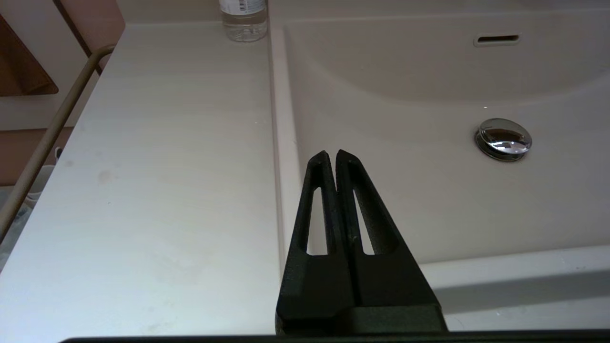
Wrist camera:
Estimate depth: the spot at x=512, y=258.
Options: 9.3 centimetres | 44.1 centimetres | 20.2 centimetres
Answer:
20.2 centimetres
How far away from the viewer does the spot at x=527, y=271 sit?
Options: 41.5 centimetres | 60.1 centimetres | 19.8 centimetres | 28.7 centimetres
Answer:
19.8 centimetres
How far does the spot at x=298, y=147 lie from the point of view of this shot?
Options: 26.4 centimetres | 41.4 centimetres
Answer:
26.4 centimetres
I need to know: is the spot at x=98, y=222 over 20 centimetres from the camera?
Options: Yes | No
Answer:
Yes
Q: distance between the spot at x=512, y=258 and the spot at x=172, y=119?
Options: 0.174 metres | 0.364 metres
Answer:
0.364 metres
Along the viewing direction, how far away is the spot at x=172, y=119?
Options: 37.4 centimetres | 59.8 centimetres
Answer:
37.4 centimetres
